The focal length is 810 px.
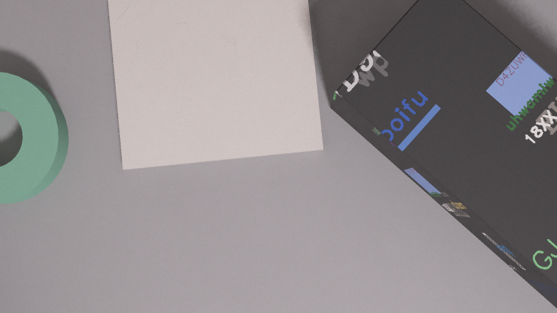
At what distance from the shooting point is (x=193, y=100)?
0.437 meters

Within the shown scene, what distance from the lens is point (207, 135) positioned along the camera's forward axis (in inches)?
17.15

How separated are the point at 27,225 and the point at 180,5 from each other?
14.6 cm

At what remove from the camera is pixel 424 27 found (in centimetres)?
37.6

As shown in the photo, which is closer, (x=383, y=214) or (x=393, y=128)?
(x=393, y=128)

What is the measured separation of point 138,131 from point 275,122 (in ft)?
0.244

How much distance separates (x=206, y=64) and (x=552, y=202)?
192 mm

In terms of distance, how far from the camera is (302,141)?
17.09 inches

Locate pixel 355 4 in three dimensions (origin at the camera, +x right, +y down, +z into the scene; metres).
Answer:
(0.042, -0.083, 0.443)

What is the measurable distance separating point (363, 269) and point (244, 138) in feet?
0.313

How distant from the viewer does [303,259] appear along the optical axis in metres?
0.437

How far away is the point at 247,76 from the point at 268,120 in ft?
0.088

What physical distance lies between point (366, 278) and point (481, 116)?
0.115m

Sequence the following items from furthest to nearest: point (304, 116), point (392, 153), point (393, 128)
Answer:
1. point (304, 116)
2. point (392, 153)
3. point (393, 128)

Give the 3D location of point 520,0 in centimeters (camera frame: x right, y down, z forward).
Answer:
(13.2, -8.5, 44.1)

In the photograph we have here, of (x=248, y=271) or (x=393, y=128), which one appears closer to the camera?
(x=393, y=128)

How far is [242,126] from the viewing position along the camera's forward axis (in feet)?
1.429

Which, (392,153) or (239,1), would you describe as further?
(239,1)

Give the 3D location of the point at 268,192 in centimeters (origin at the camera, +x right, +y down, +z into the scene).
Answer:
(-0.6, 1.9, 43.9)

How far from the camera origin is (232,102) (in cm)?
43.6

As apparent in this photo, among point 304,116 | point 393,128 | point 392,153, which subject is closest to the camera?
point 393,128

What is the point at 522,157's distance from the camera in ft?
1.218

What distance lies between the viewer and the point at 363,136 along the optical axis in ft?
1.422
